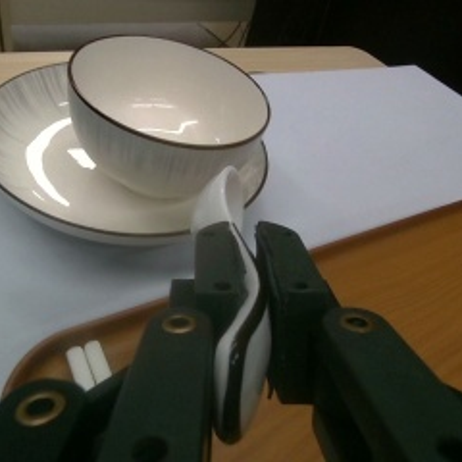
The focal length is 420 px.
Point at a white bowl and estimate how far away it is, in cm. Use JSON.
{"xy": [168, 106], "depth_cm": 28.1}
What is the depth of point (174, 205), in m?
0.27
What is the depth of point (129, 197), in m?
0.26
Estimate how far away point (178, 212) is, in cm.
26.3
